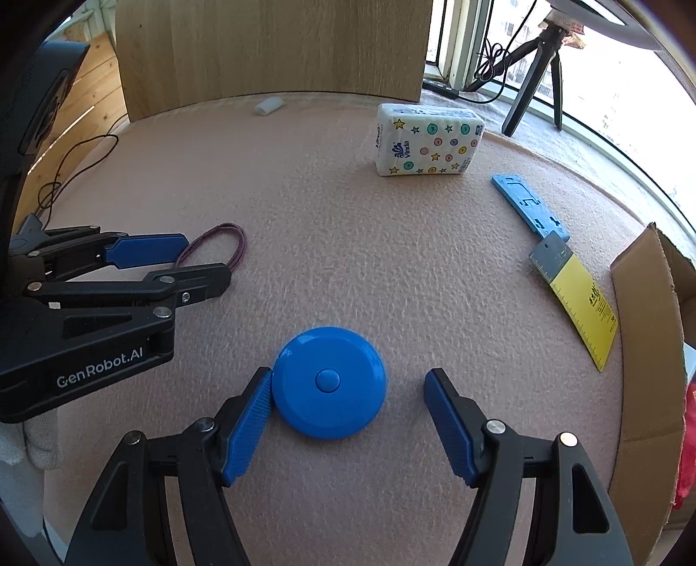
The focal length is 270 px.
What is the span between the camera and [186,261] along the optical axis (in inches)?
5.94

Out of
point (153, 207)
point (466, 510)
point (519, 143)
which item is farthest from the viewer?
point (519, 143)

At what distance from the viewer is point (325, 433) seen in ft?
0.332

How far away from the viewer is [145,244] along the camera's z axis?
0.122m

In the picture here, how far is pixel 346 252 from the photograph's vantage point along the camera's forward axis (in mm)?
151

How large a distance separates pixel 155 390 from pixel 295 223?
5.20 inches

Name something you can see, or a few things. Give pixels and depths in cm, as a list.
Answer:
- round blue tape measure (329,382): 10.7 cm

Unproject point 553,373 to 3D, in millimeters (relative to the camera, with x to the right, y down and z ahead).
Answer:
(118, 41, 118)

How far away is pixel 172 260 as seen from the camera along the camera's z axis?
148mm

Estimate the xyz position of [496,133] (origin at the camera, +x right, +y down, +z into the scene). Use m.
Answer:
(0.169, -0.193, 0.228)

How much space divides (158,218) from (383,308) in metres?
0.191

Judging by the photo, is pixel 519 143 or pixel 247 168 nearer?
pixel 247 168

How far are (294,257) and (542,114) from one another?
0.473 metres

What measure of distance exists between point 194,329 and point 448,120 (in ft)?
0.661

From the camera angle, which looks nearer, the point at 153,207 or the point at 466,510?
the point at 466,510

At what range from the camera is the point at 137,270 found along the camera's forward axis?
149 mm

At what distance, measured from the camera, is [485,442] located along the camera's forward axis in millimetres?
68

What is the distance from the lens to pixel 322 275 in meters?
0.145
